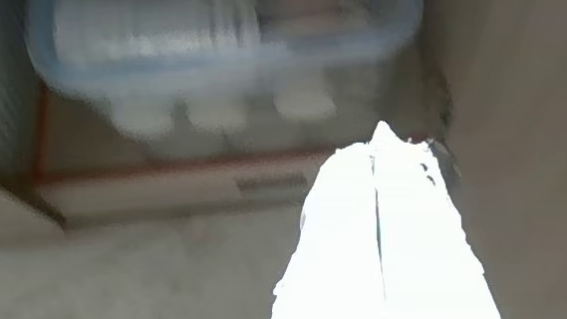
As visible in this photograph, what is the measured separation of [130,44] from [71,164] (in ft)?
0.88

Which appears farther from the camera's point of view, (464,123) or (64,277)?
(64,277)

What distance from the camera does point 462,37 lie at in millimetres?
451

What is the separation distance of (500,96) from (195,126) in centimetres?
31.5

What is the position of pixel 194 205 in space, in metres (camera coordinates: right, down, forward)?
(-0.094, 0.051, 0.700)

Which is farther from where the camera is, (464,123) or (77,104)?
(77,104)

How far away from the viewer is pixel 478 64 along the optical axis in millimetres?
419

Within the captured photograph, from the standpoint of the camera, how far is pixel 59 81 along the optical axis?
1.635 feet

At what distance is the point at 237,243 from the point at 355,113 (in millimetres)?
219

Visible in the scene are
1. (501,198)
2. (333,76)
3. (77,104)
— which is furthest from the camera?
(77,104)

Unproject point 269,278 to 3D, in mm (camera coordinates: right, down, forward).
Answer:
(-14, 134, 714)

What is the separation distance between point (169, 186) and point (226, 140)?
7.8 cm

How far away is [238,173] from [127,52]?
0.19 metres

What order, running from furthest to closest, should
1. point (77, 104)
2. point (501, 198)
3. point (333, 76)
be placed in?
point (77, 104) → point (333, 76) → point (501, 198)

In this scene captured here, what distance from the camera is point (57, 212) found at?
68.3cm

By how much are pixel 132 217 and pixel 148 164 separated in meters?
0.11

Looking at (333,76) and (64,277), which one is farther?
(64,277)

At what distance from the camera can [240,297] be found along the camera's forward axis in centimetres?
70.8

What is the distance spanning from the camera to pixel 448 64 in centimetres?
50.2

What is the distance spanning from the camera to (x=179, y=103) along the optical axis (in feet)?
1.90

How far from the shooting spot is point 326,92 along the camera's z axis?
0.56 m

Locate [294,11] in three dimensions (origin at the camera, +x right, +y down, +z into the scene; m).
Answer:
(0.010, -0.114, 0.509)

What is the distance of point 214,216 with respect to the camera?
0.75 m
